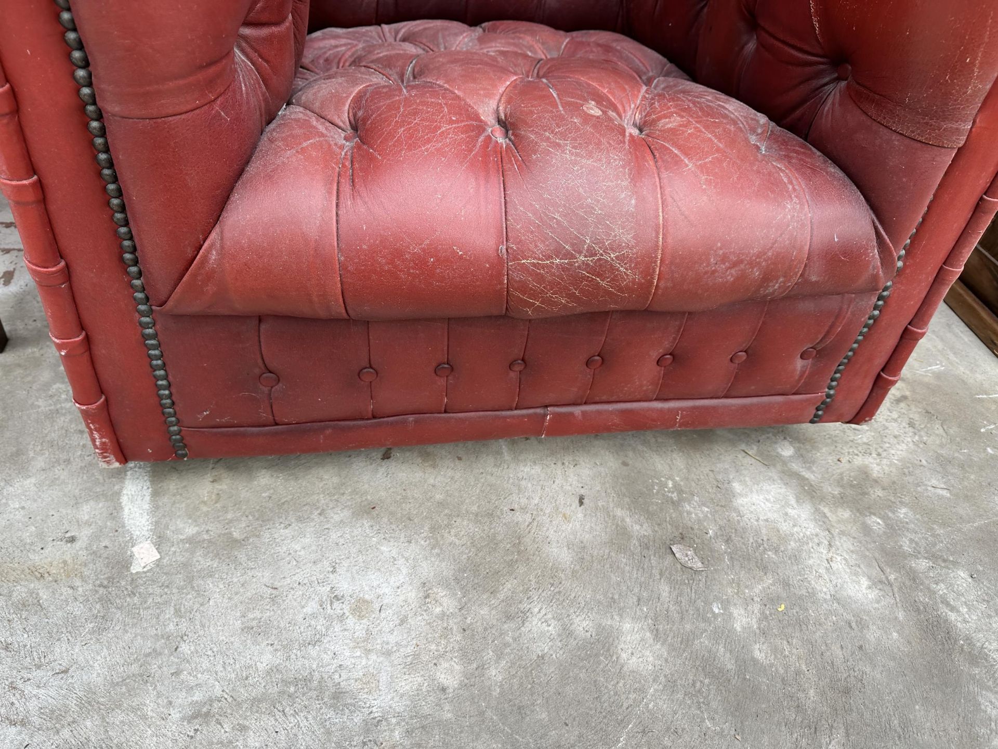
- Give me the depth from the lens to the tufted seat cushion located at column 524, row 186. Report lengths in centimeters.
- I'd say 58.2 cm.
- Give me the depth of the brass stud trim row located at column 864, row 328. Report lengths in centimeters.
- I'd say 72.8 cm.
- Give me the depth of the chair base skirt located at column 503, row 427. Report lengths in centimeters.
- I'd say 74.4 cm.
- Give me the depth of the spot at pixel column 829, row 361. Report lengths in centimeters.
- I'd say 74.6 cm.
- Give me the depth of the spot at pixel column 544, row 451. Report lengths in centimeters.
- I'd say 80.7 cm.
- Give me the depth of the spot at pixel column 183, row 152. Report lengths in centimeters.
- I'd say 53.1 cm.
